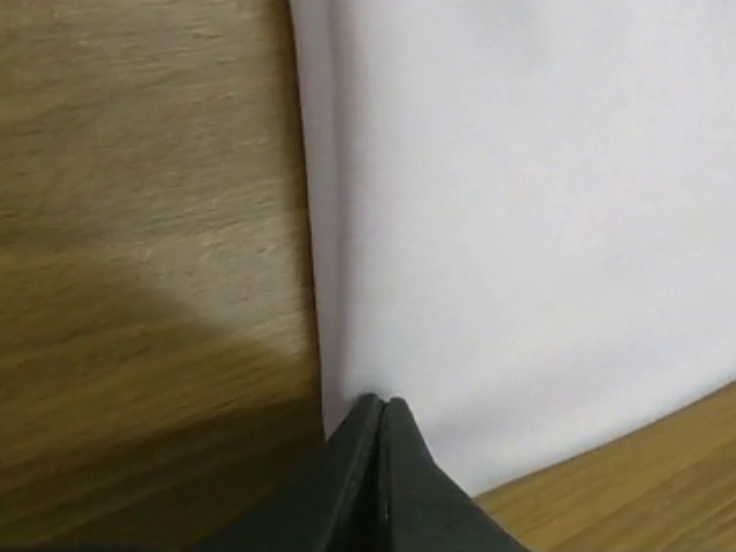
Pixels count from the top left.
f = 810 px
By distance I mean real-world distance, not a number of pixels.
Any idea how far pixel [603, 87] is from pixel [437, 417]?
Close to 7.5 cm.
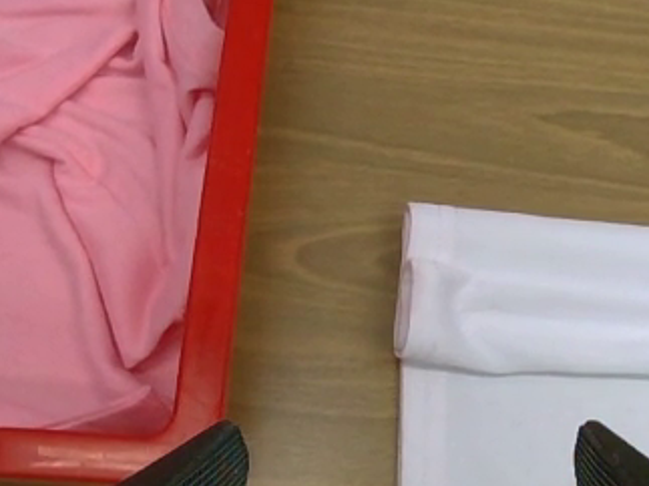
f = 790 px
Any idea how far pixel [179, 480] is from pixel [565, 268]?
Close to 24.3 cm.
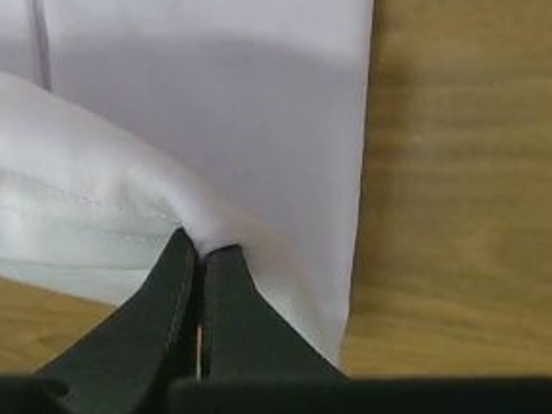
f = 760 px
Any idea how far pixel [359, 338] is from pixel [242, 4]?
Close to 11.5 cm.
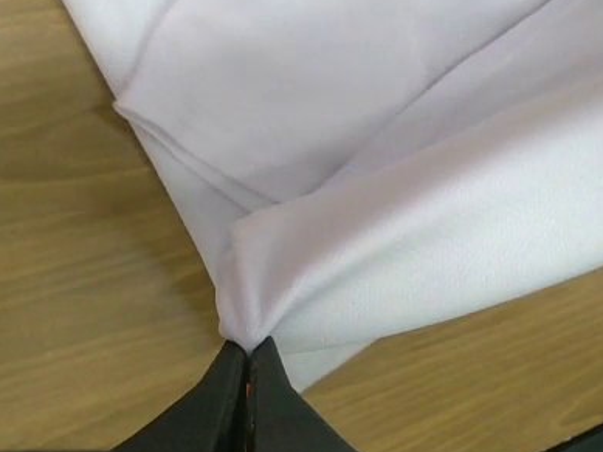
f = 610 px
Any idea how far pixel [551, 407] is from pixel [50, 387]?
Close to 31.2 cm.
